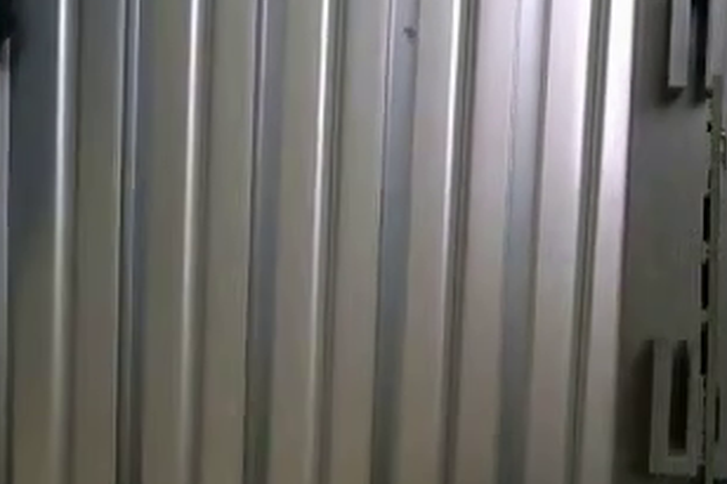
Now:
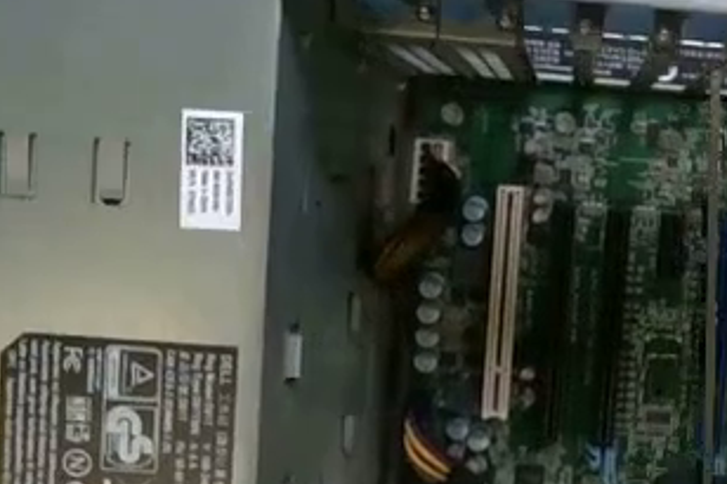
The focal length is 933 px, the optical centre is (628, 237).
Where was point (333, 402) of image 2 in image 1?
out of view
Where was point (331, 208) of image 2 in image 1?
out of view
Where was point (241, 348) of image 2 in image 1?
out of view
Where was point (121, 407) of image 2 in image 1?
out of view
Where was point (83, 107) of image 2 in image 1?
out of view
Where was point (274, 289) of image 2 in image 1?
out of view
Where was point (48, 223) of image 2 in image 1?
out of view
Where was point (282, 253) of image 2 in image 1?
out of view
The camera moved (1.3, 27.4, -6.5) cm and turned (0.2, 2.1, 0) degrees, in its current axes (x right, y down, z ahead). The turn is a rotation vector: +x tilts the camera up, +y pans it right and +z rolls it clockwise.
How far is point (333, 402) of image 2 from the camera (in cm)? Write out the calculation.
Same point in image 1: out of view, so can't triangulate
Depth by eye ≈ 28.0 cm
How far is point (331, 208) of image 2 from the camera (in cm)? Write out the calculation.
Same point in image 1: out of view, so can't triangulate
Depth by eye ≈ 25.8 cm
